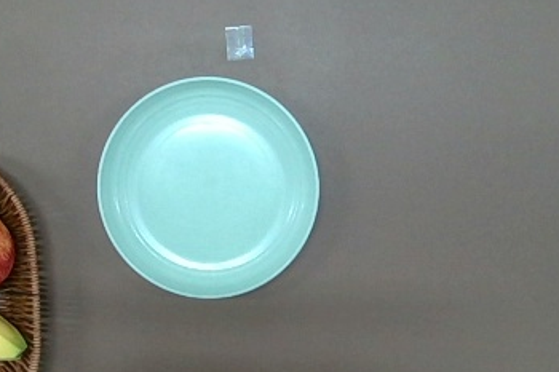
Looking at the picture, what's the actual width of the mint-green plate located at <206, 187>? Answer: 19.8 cm
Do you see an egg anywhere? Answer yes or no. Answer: no
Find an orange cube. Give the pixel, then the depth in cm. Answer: I can't see the orange cube here.
